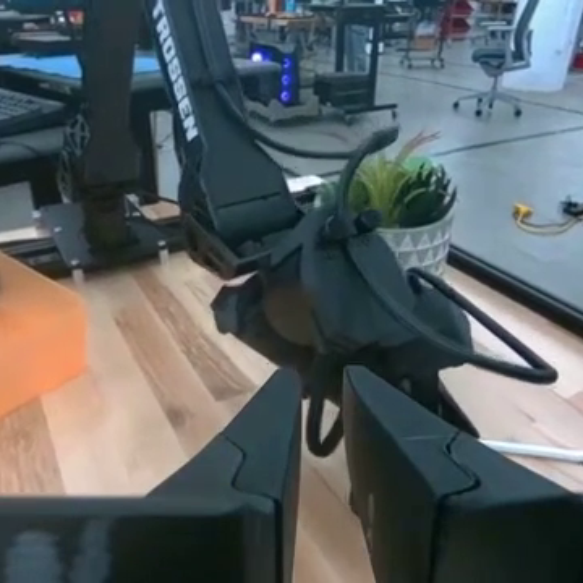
**The patterned white pot at (418, 243): left or right of the hand?**
right

**Give the along-axis distance from the fingertip plane to the patterned white pot at (418, 243).**
34 cm

